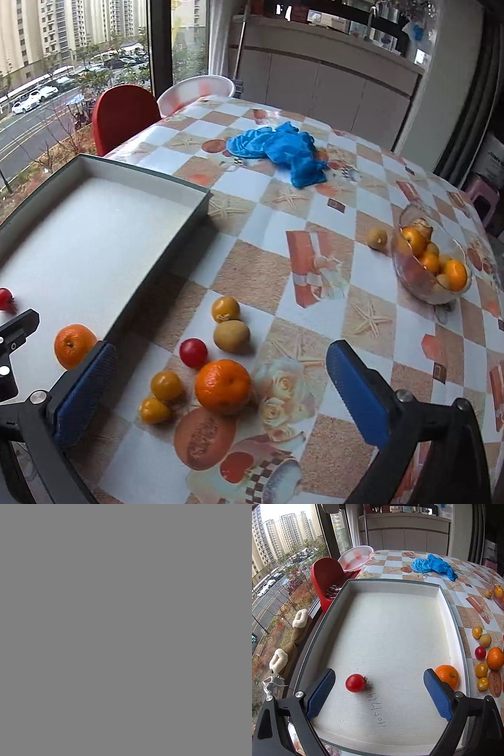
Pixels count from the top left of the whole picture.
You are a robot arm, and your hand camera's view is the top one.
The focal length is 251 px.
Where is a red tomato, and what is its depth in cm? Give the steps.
Location: (193, 353)
Endpoints: (182, 362), (205, 343)
Apparent span = sqrt((205 - 182)**2 + (362 - 343)**2) = 30 px
Real span ~ 2.1 cm
Depth = focal length * real span / apparent span = 251 * 2.1 / 30 = 17.6 cm
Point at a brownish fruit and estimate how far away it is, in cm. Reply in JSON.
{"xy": [231, 335], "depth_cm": 17.5}
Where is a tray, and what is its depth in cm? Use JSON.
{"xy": [162, 255], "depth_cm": 20.4}
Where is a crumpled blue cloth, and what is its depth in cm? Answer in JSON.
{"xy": [280, 151], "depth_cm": 32.3}
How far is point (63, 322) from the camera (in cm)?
18.9
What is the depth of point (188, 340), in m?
0.177
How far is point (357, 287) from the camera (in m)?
0.227
